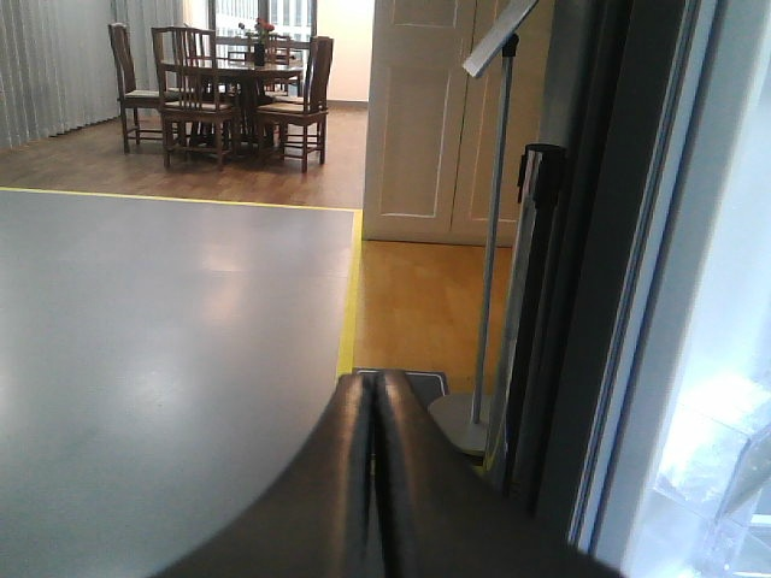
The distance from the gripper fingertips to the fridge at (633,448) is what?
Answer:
Something like 43.9 cm.
